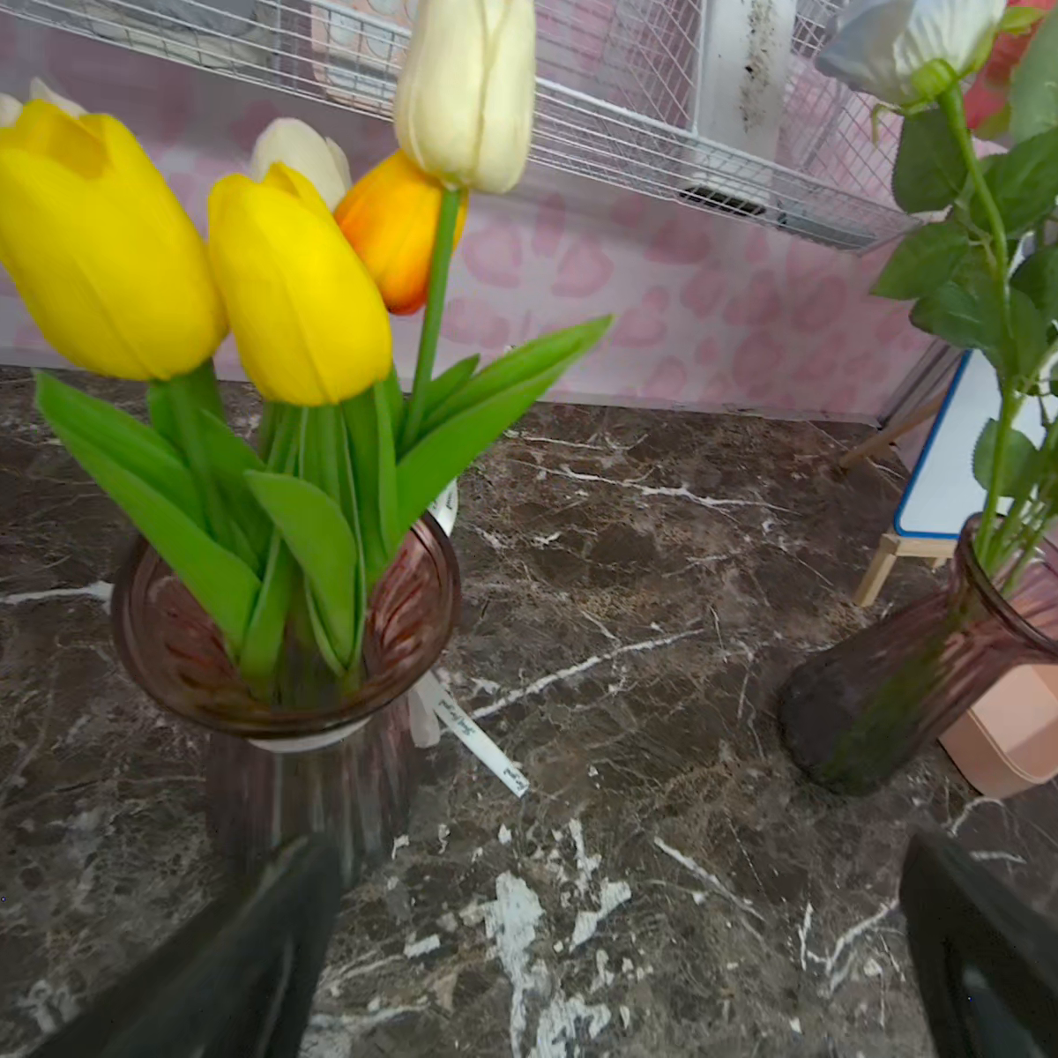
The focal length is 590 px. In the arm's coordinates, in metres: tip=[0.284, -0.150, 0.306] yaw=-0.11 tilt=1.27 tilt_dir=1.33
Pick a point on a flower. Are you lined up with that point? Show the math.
Flower: at (469, 71)
Going straight down, the gripper lands at: (399, 1053)
Offset right in the image ≈ -0.058 m, after correcting for the viewing angle (in raw pixels, the point is right of the landing spot)
Offset up in the image ≈ 0.132 m
Image right, in the arm's axes = (cos(yaw), sin(yaw)) = (cos(-0.11), sin(-0.11)) = (0.994, -0.110)
Image up, in the arm's axes = (-sin(yaw), cos(yaw)) = (0.110, 0.994)
Move = offset right × image right + offset up × image up = -0.058 × (0.994, -0.110) + 0.132 × (0.110, 0.994) = (-0.043, 0.138) m
Target = tip + move = (0.284, -0.150) + (-0.043, 0.138) = (0.241, -0.012) m
Length of the move = √((-0.043)² + 0.138²) = 0.145 m
Lined up (within 0.02 m)? 0.145 ≥ 0.02, so no
